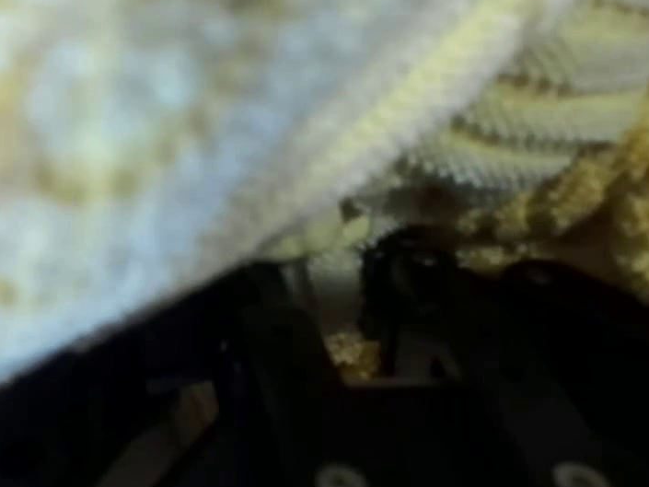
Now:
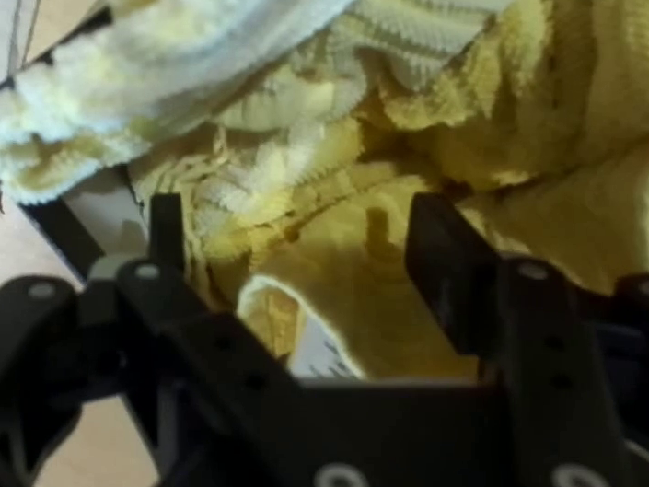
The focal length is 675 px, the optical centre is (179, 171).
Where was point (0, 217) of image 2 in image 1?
hidden
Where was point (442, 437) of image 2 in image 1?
on the gripper
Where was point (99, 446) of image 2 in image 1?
out of view
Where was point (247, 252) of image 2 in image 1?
hidden
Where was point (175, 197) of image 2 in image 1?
moved
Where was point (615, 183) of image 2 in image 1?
out of view
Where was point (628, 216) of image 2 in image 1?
out of view
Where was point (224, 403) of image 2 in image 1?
on the gripper
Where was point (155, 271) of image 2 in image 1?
on the gripper
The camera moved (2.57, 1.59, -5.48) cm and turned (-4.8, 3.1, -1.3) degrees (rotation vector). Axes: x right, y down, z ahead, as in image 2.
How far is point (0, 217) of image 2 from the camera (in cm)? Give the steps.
Match in image 1: hidden, so can't triangulate
Estimated depth ≈ 27.6 cm
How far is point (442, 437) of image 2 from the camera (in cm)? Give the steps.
Match in image 1: it moves with the camera, so can't triangulate
Estimated depth ≈ 8.6 cm
